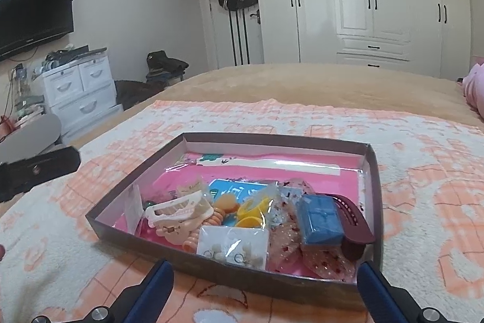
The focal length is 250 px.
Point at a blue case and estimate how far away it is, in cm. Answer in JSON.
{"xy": [319, 222], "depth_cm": 18.2}
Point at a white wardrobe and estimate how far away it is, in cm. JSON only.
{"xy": [367, 0], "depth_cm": 168.4}
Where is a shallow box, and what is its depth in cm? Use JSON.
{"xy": [303, 290], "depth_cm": 16.2}
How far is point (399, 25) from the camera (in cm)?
172.9
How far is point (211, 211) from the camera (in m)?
0.244
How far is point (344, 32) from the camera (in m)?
1.981
